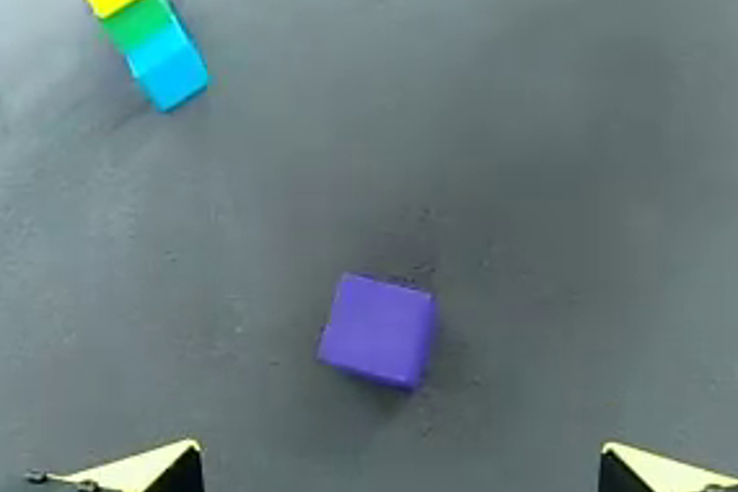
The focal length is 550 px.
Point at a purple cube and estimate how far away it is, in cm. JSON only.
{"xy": [381, 324], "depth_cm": 17.3}
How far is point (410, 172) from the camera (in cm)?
22.5
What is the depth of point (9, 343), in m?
0.219
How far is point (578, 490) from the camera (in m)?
0.174
